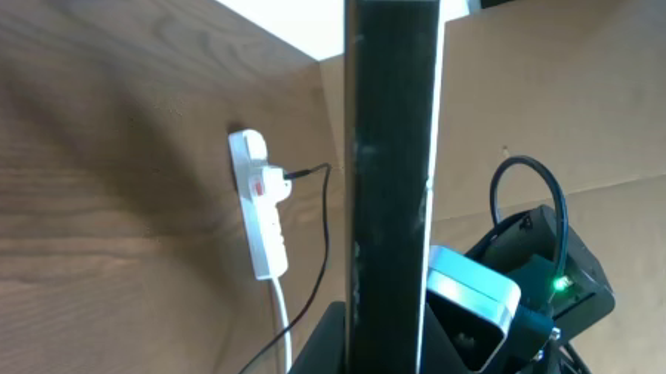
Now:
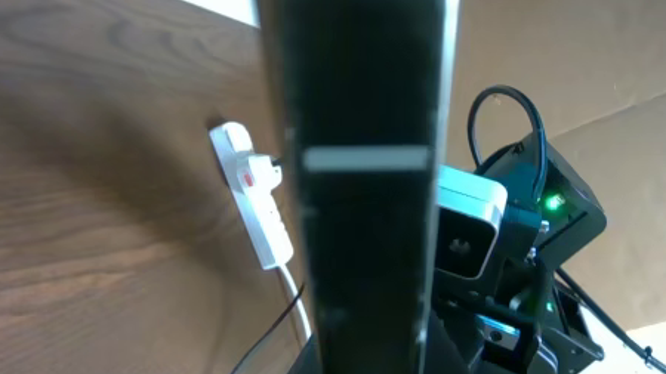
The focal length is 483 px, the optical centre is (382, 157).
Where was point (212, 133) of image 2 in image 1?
[231, 137]
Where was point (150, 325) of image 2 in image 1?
[143, 316]
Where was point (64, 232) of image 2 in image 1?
[81, 210]
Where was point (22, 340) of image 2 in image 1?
[25, 309]
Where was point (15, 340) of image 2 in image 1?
[18, 308]
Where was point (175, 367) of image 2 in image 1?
[159, 361]
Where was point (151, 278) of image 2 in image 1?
[152, 269]
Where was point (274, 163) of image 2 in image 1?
[286, 176]
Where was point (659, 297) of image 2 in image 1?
[635, 373]
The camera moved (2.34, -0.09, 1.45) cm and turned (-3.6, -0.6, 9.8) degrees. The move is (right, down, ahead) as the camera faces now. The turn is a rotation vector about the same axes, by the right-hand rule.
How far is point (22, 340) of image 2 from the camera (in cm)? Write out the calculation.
In image 1: (25, 309)
Lens distortion: small
Corrected for the turn = (25, 309) rotated by (3.6, 0.6, -9.8) degrees = (68, 331)
Disparity in x = 68 - 22 = 46 px
Pixels from centre = 68 - 382 = -314 px
Depth = (focal length × move right - pixels from centre × move ahead) / disparity = (483 × 2.34 - (-314) × 1.45) / 46 = (1130.22 - (-455.3)) / 46 = 1585.52 / 46 = 34.5 cm
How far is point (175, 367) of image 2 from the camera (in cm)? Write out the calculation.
In image 1: (159, 361)
Lens distortion: small
Corrected for the turn = (159, 361) rotated by (3.6, 0.6, -9.8) degrees = (205, 359)
Disparity in x = 205 - 175 = 30 px
Pixels from centre = 205 - 382 = -177 px
Depth = (focal length × move right - pixels from centre × move ahead) / disparity = (483 × 2.34 - (-177) × 1.45) / 30 = (1130.22 - (-256.65)) / 30 = 1386.87 / 30 = 46.2 cm
